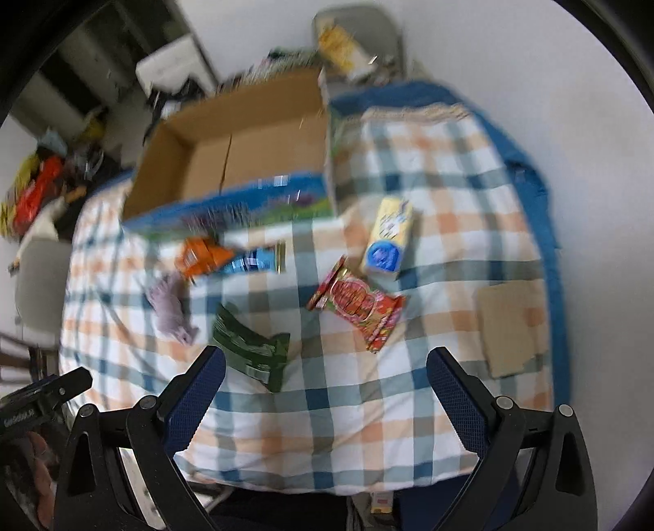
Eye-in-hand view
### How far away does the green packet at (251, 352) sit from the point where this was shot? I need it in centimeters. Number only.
34

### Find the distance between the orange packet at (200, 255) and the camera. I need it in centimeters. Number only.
37

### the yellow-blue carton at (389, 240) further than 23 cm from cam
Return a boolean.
true

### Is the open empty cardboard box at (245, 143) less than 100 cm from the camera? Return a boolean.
true

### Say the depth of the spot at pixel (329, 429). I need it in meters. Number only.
0.32

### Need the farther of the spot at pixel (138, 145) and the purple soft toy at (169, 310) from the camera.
spot at pixel (138, 145)

